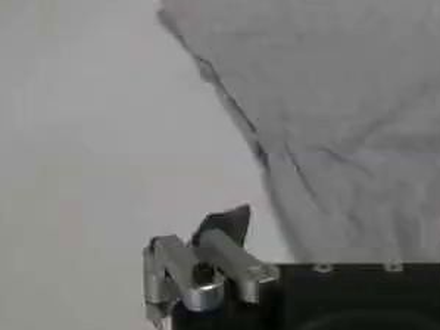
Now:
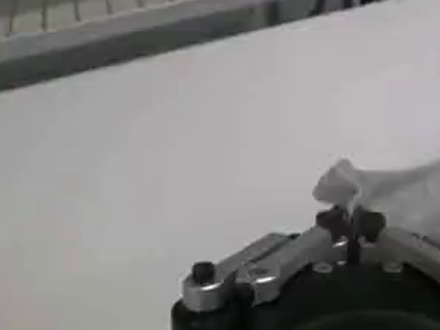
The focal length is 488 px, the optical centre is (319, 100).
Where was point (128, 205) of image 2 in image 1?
[134, 29]
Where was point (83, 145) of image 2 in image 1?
out of view
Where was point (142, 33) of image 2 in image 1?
out of view
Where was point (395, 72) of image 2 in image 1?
out of view
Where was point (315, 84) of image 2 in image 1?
out of view
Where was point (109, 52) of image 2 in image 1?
out of view
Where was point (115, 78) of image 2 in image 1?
out of view
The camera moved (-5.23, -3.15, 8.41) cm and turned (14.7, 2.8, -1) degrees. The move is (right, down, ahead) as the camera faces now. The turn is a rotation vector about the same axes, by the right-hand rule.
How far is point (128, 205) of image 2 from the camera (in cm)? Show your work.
Match in image 1: (134, 29)
Lens distortion: small
Without the rotation = (134, 29) rotated by (-14.7, -2.8, 1) degrees = (107, 151)
Shift in y = 151 − 205 = -54 px
Pixels from centre = 151 − 100 = 51 px
Depth = (focal length × move down − pixels from centre × move ahead) ÷ shift = (488 × (-3.15) − 51 × 8.41) ÷ (-54) = (-1537.2 − 428.91) ÷ (-54) = -1966.11 ÷ (-54) = 36.4 cm
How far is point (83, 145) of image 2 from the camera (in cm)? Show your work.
Match in image 1: out of view, so can't triangulate
Depth ≈ 42.8 cm
